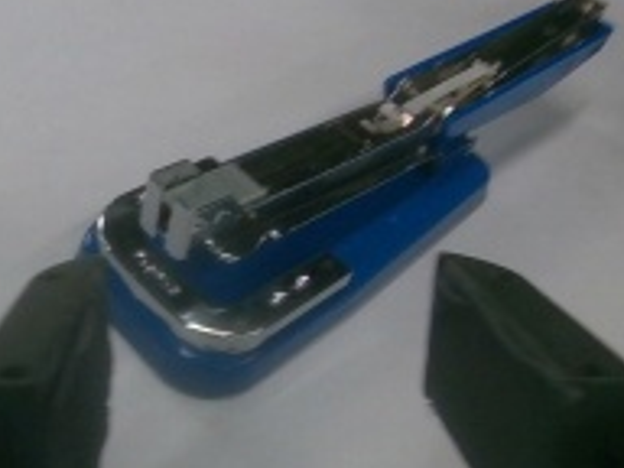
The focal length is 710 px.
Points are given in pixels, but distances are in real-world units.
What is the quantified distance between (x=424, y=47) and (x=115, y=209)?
7.42 inches

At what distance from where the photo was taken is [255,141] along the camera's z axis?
0.773 feet

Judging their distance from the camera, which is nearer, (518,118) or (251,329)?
(251,329)

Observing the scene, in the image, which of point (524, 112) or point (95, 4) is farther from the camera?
point (524, 112)

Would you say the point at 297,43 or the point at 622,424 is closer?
the point at 622,424

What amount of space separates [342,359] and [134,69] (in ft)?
0.434

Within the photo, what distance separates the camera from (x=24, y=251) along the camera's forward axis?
0.574 ft

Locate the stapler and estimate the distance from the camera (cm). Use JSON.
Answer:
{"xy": [326, 225], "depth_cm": 18.8}

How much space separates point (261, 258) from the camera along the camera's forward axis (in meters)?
0.167

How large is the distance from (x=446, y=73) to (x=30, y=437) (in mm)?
195

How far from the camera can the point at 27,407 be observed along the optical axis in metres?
0.065

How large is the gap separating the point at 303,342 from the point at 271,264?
0.92 inches

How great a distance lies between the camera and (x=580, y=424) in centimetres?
7.5

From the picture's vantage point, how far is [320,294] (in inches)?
6.83

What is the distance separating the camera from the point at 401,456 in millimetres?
165

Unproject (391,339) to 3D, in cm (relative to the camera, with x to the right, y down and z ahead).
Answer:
(2.0, 2.8, 19.0)

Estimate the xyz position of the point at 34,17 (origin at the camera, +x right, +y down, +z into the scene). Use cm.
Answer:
(-10.4, -8.1, 25.5)

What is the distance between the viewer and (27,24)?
0.821 ft
